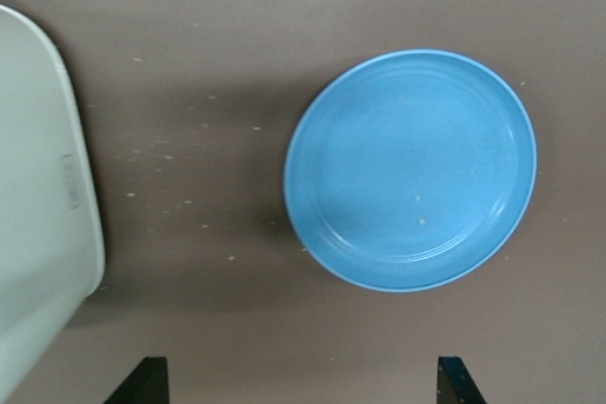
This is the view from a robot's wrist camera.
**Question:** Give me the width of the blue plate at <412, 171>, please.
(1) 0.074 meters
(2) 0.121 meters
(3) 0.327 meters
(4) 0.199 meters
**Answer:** 4

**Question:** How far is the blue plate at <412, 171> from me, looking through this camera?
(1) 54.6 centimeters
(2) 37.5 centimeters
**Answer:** 2

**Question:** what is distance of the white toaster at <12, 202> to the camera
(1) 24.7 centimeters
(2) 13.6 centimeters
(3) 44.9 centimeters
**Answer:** 1

